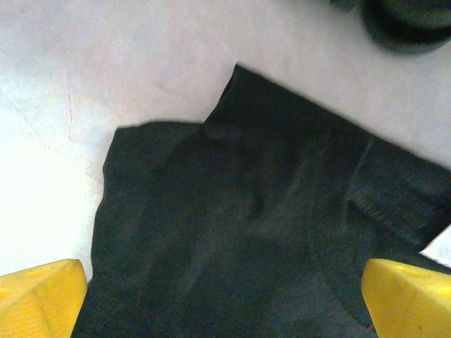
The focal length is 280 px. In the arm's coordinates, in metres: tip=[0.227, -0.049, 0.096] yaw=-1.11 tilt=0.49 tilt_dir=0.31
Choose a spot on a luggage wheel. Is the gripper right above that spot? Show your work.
Luggage wheel: at (405, 24)
Where the gripper would land: (213, 234)
Offset right in the image ≈ 0.106 m
Offset up in the image ≈ 0.116 m
Image right, in the arm's axes = (cos(yaw), sin(yaw)) = (cos(-1.11), sin(-1.11)) = (0.445, -0.896)
Image up, in the arm's axes = (-sin(yaw), cos(yaw)) = (0.896, 0.445)
Move = offset right × image right + offset up × image up = 0.106 × (0.445, -0.896) + 0.116 × (0.896, 0.445) = (0.151, -0.043) m
Target = tip + move = (0.227, -0.049) + (0.151, -0.043) = (0.378, -0.092) m
Distance to move = √(0.151² + (-0.043)²) = 0.157 m
Lined up (within 0.02 m)? 0.157 ≥ 0.02, so no
